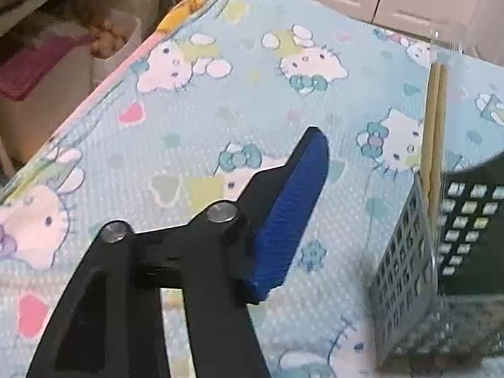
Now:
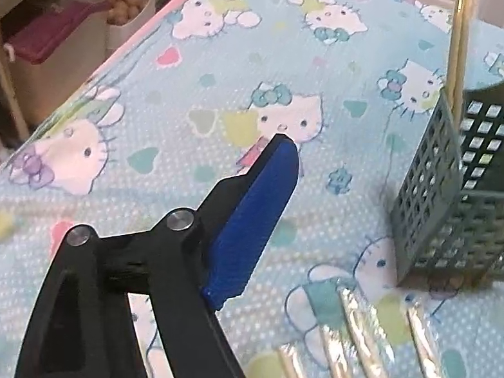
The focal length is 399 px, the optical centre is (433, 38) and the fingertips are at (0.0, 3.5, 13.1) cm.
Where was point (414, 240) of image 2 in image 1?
[392, 329]
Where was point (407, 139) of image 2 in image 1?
[388, 203]
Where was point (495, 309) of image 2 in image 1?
out of view
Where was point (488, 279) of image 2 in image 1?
[477, 358]
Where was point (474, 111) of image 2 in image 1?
[456, 193]
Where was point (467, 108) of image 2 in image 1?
[447, 190]
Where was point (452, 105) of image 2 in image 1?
[428, 190]
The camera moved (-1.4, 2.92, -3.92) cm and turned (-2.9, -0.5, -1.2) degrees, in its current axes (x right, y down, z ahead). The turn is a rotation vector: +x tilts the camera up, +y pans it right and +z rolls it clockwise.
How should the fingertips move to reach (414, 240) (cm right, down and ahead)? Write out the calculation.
Same point in image 1: (392, 329)
Lens distortion: too large to triangulate
Estimated depth ≈ 23.1 cm
Right of the camera ≈ -1.2 cm
Down from the camera ≈ 12.9 cm
From the fingertips = (right, down, depth) − fingertips = (-1.2, 12.9, 23.1) − (0.0, 3.5, 13.1) = (-1.2, 9.4, 10.0) cm
If I closed now, would that point be between the fingertips? no
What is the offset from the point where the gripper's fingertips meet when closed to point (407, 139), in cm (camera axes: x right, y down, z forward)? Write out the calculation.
Same point in image 1: (388, 203)
Lens distortion: too large to triangulate
Estimated depth ≈ 36.4 cm
Right of the camera ≈ -2.5 cm
Down from the camera ≈ 9.4 cm
From the fingertips = (right, down, depth) − fingertips = (-2.5, 9.4, 36.4) − (0.0, 3.5, 13.1) = (-2.5, 5.9, 23.3) cm
If I closed now, would that point be between the fingertips? no
